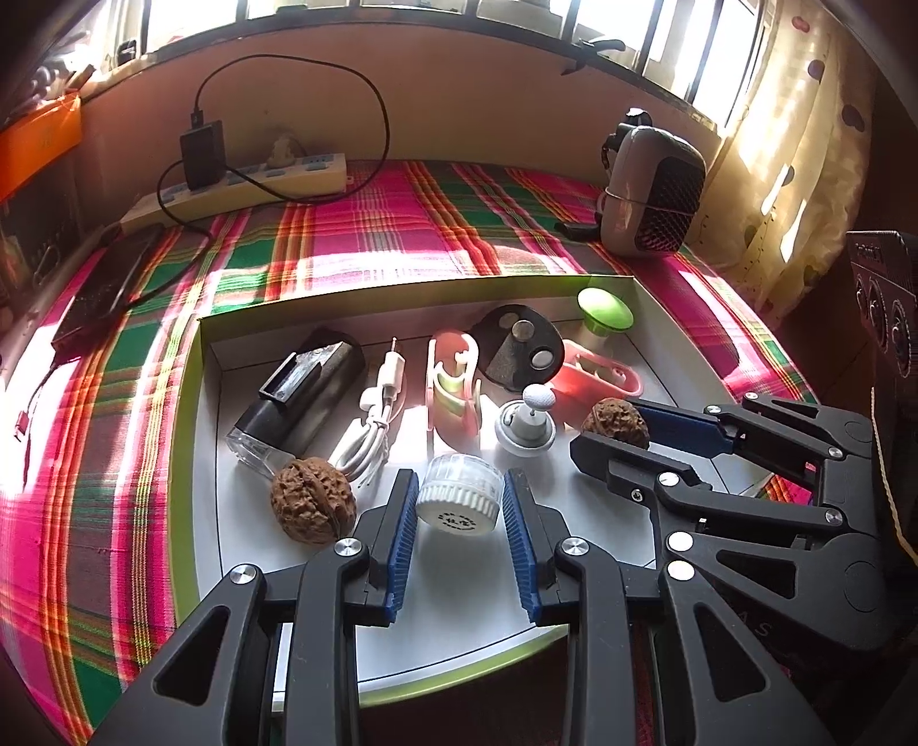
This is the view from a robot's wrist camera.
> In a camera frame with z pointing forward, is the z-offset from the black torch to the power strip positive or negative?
positive
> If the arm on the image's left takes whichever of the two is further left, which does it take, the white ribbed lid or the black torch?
the black torch
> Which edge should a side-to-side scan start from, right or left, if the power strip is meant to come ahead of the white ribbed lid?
left
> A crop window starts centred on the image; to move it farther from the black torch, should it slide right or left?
right
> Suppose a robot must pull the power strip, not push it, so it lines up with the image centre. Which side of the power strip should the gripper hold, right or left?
right
